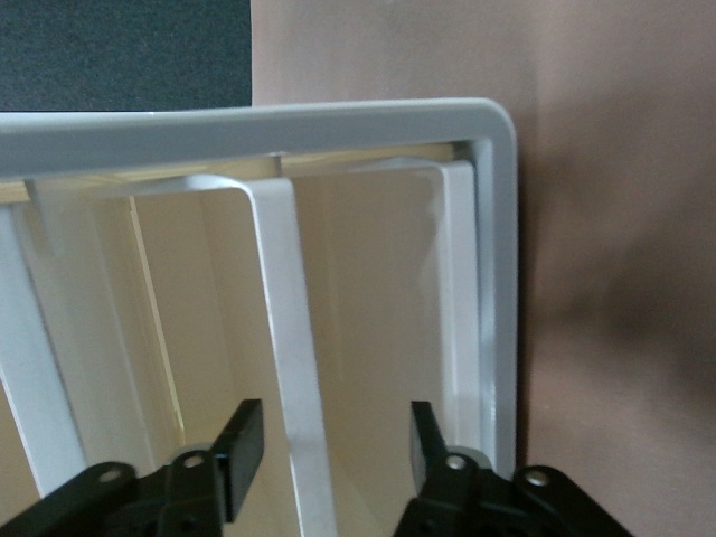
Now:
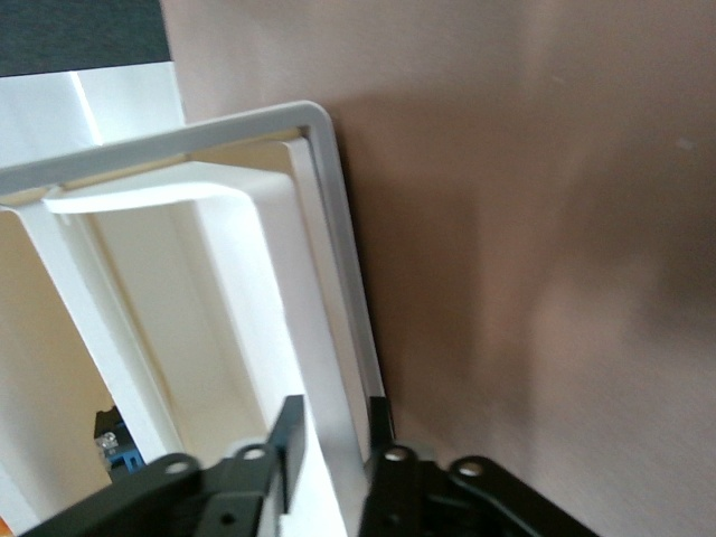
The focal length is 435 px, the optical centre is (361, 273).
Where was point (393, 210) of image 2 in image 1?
[633, 301]
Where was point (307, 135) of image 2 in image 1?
[472, 158]
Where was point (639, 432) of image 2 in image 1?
out of view
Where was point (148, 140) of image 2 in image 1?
[220, 115]
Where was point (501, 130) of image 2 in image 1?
out of view
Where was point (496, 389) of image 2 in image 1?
out of view
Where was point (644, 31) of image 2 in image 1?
out of view
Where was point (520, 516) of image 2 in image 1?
on the gripper
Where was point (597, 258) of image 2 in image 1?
out of view
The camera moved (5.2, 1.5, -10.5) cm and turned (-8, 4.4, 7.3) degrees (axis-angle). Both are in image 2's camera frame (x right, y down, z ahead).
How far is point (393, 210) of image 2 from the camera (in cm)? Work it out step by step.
Match in image 1: (633, 301)
Lens distortion: small
Corrected for the turn = (633, 301) rotated by (8, -4.4, -7.3) degrees = (588, 209)
Disparity in x = 588 - 393 = 195 px
Pixels from centre = 588 - 361 = 227 px
Depth = (focal length × move right - pixels from centre × move ahead) / disparity = (435 × 5.2 - 227 × (-10.5)) / 195 = (2262 - (-2383.5)) / 195 = 4645.5 / 195 = 23.8 cm
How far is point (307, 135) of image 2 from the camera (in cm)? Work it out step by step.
Match in image 1: (472, 158)
Lens distortion: small
Corrected for the turn = (472, 158) rotated by (8, -4.4, -7.3) degrees = (422, 81)
Disparity in x = 422 - 307 = 115 px
Pixels from centre = 422 - 361 = 61 px
Depth = (focal length × move right - pixels from centre × move ahead) / disparity = (435 × 5.2 - 61 × (-10.5)) / 115 = (2262 - (-640.5)) / 115 = 2902.5 / 115 = 25.2 cm
